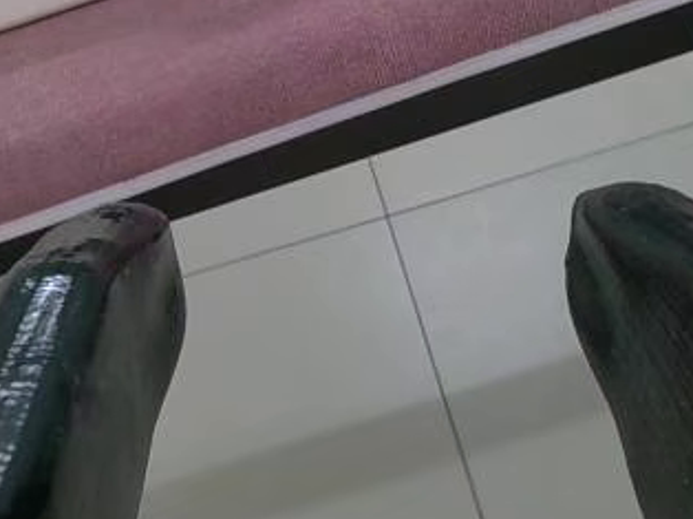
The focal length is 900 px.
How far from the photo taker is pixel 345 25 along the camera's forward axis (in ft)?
0.749

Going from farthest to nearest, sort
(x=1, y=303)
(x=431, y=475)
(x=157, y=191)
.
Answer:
1. (x=431, y=475)
2. (x=157, y=191)
3. (x=1, y=303)

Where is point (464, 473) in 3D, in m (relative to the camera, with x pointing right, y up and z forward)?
(0.119, -0.217, 0.958)

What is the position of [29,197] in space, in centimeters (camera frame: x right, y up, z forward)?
(-8.5, 1.7, 23.6)

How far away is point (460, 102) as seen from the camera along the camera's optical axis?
9.56 inches

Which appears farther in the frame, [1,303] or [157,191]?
[157,191]

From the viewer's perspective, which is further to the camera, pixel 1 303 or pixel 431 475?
pixel 431 475

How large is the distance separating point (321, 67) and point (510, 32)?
4.9 centimetres

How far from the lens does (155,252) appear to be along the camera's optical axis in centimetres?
9.0

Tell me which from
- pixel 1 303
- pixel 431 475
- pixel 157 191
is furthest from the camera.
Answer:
pixel 431 475

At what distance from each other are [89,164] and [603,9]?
139mm

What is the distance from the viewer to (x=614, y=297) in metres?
0.092

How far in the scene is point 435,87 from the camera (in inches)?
9.25

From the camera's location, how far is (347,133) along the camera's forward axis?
0.797 ft

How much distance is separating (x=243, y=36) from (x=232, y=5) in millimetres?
18

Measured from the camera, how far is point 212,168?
9.53 inches

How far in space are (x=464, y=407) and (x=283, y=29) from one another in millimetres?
827

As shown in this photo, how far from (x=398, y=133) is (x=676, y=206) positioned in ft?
0.532

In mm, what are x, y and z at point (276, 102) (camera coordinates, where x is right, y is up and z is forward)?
(-18, 41, 229)

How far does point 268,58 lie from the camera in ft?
0.744

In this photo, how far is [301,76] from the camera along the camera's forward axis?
226 millimetres

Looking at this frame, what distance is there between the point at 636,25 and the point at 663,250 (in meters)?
0.169
